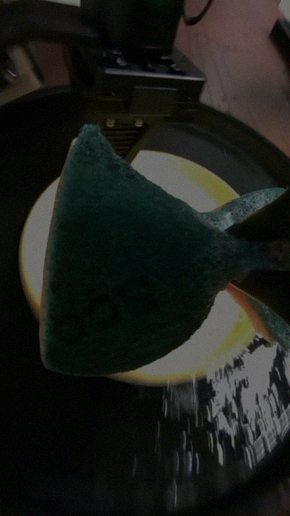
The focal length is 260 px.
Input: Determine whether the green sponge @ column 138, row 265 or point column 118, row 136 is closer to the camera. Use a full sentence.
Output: Between the green sponge @ column 138, row 265 and point column 118, row 136, the one that comes first in depth is the green sponge @ column 138, row 265.
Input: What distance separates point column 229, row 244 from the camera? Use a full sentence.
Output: Point column 229, row 244 appears at a camera distance of 7.9 centimetres.
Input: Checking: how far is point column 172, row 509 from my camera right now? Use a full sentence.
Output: The distance from the camera to point column 172, row 509 is 14.3 centimetres.
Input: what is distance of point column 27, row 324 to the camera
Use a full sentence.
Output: From the lens, point column 27, row 324 is about 17.1 centimetres away.
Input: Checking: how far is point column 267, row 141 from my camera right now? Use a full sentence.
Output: The distance from the camera to point column 267, row 141 is 28.1 centimetres.
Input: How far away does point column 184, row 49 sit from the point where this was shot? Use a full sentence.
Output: From where the picture was taken, point column 184, row 49 is about 37.0 centimetres away.
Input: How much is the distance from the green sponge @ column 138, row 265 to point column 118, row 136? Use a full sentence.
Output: Measured point to point, the green sponge @ column 138, row 265 and point column 118, row 136 are 15.3 centimetres apart.
